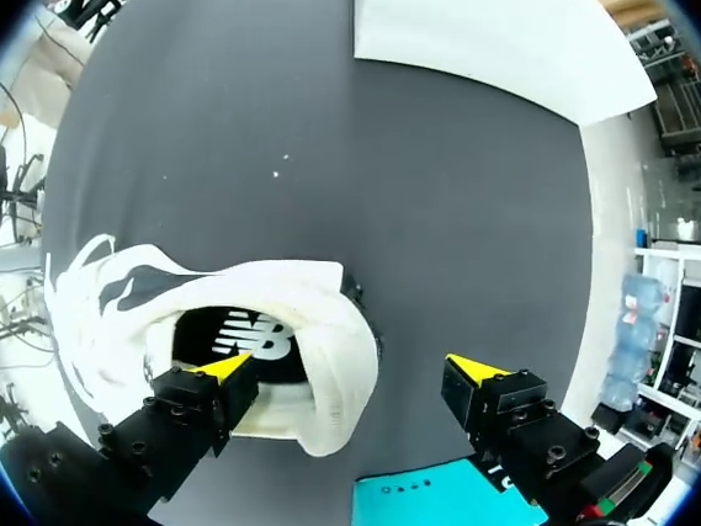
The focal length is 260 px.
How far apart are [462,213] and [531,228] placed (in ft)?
0.273

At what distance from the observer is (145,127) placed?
0.522 feet

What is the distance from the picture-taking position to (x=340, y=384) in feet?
0.281

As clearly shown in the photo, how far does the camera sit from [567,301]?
0.217 metres

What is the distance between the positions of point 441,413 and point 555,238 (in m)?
0.210

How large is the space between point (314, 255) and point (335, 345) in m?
0.102

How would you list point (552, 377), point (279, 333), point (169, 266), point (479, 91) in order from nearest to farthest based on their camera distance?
point (279, 333)
point (169, 266)
point (479, 91)
point (552, 377)

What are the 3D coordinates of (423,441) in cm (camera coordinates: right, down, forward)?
(7.2, 17.6, 20.7)

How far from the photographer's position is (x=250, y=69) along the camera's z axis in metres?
0.168

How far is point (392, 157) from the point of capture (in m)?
0.187

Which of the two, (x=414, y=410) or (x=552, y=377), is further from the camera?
(x=552, y=377)

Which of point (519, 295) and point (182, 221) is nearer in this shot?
point (182, 221)

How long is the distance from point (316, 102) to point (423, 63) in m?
0.105

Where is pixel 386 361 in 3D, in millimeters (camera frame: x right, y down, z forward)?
(28, 78, 196)

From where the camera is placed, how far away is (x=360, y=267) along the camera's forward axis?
7.44 inches

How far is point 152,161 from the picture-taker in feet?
0.537

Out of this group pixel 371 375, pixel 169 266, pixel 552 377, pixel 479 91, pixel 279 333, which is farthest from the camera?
pixel 552 377

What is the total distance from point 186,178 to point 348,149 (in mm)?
129

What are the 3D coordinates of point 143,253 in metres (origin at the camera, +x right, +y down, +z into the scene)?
(-0.166, -0.008, 0.161)

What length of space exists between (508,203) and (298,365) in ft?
0.704

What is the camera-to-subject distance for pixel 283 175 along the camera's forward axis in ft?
0.586

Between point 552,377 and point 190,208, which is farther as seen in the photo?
point 552,377

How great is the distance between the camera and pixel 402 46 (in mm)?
154
